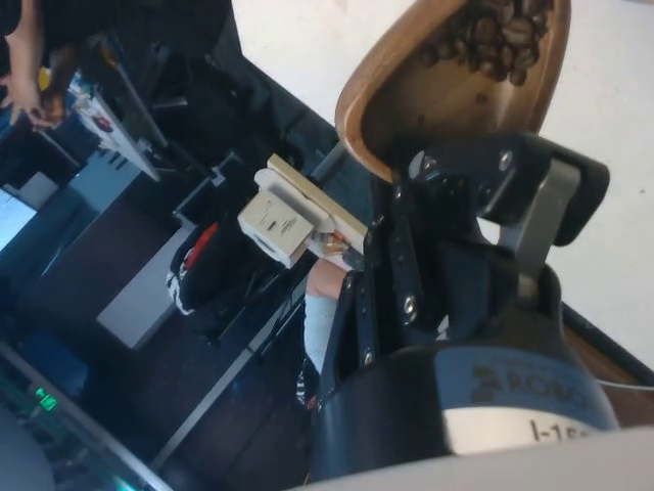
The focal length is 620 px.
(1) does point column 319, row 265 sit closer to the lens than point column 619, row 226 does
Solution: Nope.
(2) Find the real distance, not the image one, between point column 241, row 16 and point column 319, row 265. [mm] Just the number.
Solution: 1181
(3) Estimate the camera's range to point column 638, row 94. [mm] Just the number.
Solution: 375
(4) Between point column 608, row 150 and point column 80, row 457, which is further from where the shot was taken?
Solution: point column 80, row 457
